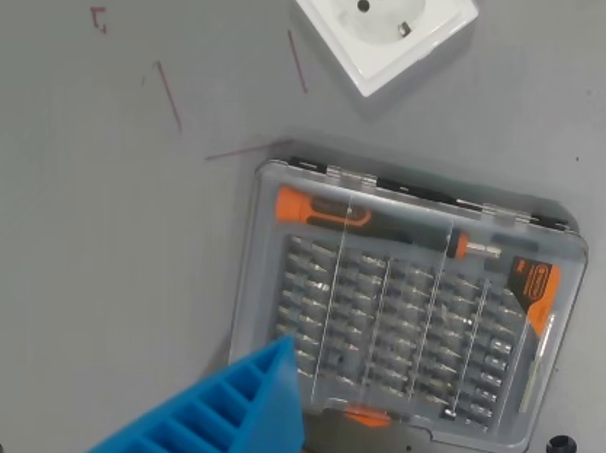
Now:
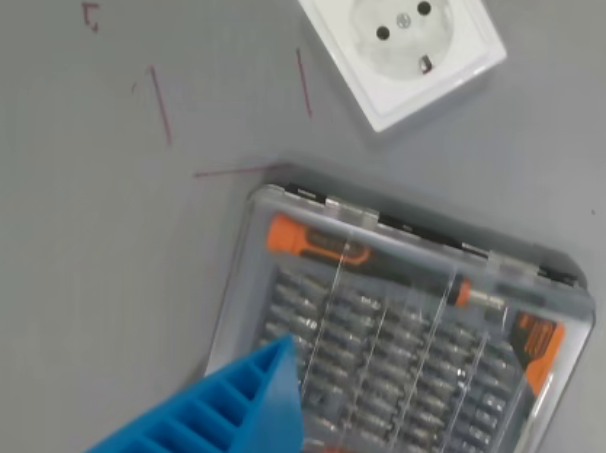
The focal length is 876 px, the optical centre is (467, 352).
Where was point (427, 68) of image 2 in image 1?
[406, 32]
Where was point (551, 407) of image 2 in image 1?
[555, 346]
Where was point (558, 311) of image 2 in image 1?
[552, 254]
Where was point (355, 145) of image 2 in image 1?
[349, 116]
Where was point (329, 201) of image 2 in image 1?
[329, 170]
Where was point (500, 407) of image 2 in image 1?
[507, 351]
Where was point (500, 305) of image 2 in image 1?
[497, 254]
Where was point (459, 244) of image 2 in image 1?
[455, 200]
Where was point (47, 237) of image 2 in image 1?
[77, 229]
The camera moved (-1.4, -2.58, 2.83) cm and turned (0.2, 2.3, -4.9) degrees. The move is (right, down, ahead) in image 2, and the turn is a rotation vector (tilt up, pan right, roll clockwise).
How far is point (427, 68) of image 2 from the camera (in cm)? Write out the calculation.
Same point in image 1: (406, 32)
Lens distortion: small
Corrected for the turn = (406, 32) rotated by (-0.2, -2.3, 4.9) degrees = (398, 29)
Disparity in y = 29 - 68 = -39 px
Pixels from centre = 29 - 352 = -323 px
Depth = (focal length * move down - pixels from centre * move ahead) / disparity = (876 * (-2.58) - (-323) * 2.83) / (-39) = (-2260.08 - (-914.09)) / (-39) = -1345.99 / (-39) = 34.5 cm
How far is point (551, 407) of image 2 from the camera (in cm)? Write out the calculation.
Same point in image 1: (555, 346)
Lens distortion: small
Corrected for the turn = (555, 346) rotated by (-0.2, -2.3, 4.9) degrees = (520, 355)
Disparity in y = 355 - 407 = -52 px
Pixels from centre = 355 - 352 = 3 px
Depth = (focal length * move down - pixels from centre * move ahead) / disparity = (876 * (-2.58) - 3 * 2.83) / (-52) = (-2260.08 - 8.49) / (-52) = -2268.57 / (-52) = 43.6 cm
